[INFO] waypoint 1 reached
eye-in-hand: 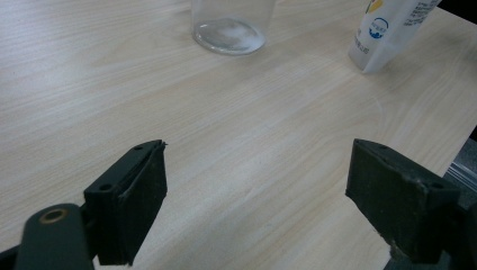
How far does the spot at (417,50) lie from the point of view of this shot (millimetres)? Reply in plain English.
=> Roughly 319 millimetres from the viewpoint.
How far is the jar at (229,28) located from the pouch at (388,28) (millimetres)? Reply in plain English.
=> Best guess: 156 millimetres.
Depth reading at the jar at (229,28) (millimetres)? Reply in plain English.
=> The jar at (229,28) sits about 229 millimetres away.
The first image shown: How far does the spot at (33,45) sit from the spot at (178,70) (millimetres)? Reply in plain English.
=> Approximately 123 millimetres.
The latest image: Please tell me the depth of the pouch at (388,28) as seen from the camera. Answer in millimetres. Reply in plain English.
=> That's 236 millimetres.
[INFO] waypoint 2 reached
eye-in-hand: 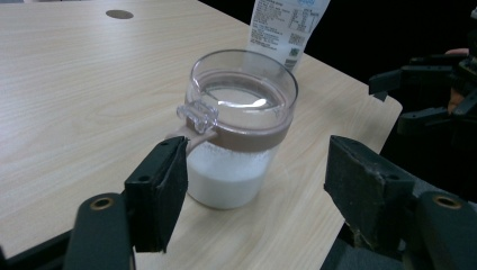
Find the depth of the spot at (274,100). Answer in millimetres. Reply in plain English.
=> Looks like 195 millimetres.
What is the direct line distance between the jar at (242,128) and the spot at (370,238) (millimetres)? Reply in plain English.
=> Roughly 97 millimetres in a straight line.
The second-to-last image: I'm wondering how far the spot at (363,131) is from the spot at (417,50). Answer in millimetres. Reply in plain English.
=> The distance is about 203 millimetres.
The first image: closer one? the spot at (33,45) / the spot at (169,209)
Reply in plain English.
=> The spot at (169,209) is nearer the lens.
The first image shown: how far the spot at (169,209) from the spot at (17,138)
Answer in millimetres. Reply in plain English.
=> I get 109 millimetres.
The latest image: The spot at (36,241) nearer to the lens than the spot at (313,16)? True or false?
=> True.
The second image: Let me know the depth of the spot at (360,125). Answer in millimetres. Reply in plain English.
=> The depth is 392 millimetres.
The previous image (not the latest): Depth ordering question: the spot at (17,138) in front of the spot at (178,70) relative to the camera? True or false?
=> True.
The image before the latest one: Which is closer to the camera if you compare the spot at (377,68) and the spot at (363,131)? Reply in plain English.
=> The spot at (363,131) is in front.
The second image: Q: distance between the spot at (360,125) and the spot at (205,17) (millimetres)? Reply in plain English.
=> 446 millimetres or so.
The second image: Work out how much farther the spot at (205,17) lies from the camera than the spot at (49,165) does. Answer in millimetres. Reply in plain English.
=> Around 391 millimetres, I think.
